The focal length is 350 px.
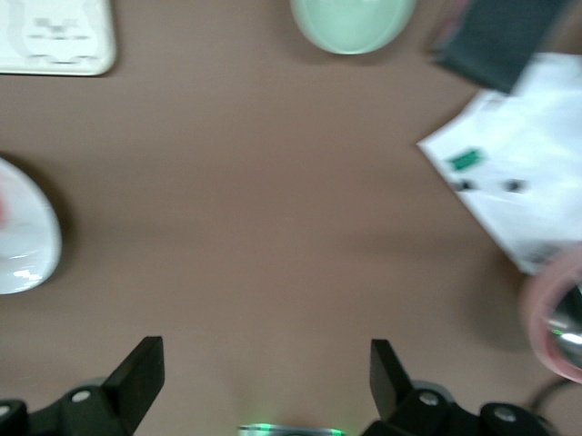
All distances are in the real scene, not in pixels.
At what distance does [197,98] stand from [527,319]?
53.2 cm

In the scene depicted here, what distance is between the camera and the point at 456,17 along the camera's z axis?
15.73 inches

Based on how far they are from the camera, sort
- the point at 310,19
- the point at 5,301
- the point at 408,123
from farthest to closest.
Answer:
the point at 5,301 > the point at 408,123 > the point at 310,19

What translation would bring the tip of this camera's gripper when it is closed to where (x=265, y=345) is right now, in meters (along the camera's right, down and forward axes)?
(-0.035, 0.152, 0.425)

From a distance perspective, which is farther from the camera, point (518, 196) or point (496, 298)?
point (496, 298)

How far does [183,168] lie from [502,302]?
523 millimetres

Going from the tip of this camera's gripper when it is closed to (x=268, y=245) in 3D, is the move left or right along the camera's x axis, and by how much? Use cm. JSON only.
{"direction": "left", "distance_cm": 2.6}

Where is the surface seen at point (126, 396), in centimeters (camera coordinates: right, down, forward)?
(-5.6, 5.9, 11.6)

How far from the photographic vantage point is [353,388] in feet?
2.009

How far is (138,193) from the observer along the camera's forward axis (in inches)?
20.01

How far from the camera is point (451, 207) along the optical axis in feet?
1.626

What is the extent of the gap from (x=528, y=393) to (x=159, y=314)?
25.32 inches

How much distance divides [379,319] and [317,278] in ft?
0.406

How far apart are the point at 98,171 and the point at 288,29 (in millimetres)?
326

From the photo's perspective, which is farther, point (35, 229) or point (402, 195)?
point (35, 229)

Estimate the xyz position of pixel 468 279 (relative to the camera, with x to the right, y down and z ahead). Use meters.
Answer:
(0.267, 0.091, 0.533)

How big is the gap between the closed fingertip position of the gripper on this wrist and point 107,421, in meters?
0.082

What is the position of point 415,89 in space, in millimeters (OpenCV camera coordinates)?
(155, -166, 446)

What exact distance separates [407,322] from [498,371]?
0.616 feet

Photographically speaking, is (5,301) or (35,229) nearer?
(35,229)

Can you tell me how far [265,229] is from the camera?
518 mm

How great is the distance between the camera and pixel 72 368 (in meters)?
0.625

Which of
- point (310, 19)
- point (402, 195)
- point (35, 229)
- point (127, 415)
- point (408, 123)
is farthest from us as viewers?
point (35, 229)

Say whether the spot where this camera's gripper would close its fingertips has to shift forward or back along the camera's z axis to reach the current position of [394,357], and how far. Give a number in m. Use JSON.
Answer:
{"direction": "back", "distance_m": 0.033}

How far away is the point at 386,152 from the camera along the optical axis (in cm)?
47.4

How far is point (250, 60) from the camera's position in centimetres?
44.2

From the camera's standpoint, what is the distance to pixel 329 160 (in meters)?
0.481
